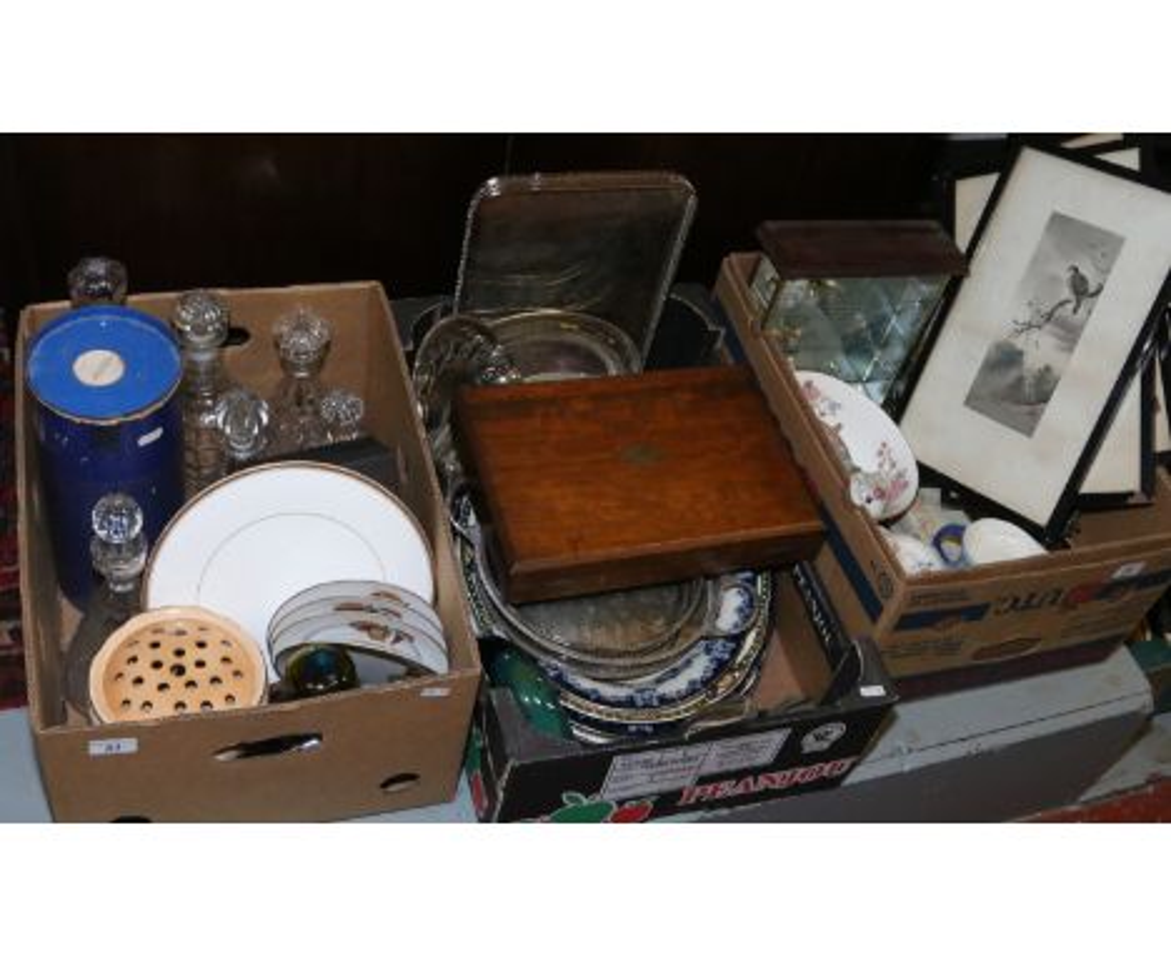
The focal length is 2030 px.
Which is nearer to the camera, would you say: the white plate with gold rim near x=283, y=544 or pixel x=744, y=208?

white plate with gold rim near x=283, y=544

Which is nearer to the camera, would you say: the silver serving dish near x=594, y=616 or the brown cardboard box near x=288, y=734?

brown cardboard box

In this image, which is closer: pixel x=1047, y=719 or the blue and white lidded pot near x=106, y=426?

blue and white lidded pot near x=106, y=426

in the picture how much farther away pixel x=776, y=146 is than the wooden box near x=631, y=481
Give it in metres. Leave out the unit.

0.34

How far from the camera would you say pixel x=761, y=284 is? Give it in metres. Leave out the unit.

2.17

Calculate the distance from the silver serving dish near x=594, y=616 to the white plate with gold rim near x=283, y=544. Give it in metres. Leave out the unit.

0.31

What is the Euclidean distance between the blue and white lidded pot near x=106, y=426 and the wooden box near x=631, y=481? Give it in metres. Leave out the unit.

0.49

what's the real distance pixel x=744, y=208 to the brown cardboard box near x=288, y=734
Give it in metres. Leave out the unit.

0.90

